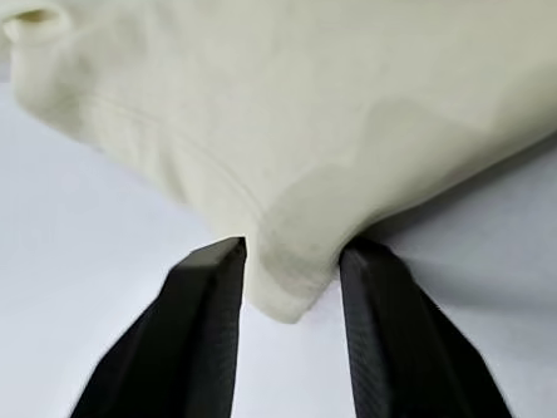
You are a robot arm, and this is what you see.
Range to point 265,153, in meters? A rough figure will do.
Depth: 0.10 m.
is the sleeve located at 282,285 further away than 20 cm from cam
no
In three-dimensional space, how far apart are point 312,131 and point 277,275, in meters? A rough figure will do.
I get 0.04 m.
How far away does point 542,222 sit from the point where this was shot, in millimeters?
It's roughly 69 mm from the lens.
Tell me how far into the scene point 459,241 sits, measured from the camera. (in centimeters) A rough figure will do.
Roughly 8 cm from the viewpoint.
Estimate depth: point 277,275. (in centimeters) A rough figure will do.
About 10 cm.
